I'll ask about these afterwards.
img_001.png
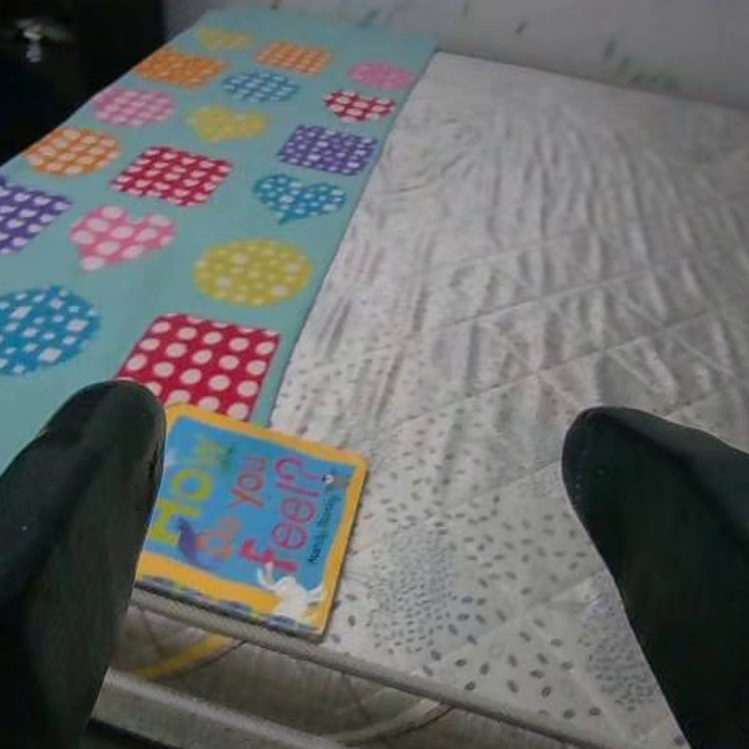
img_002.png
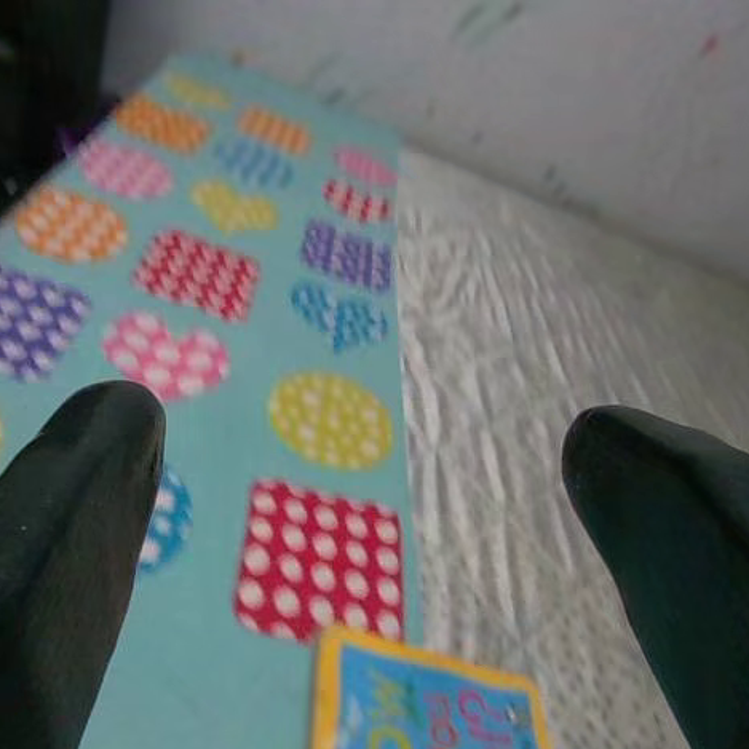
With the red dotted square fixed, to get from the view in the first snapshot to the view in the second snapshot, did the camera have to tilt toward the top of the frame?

yes

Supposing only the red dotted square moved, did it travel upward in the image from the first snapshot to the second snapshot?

no

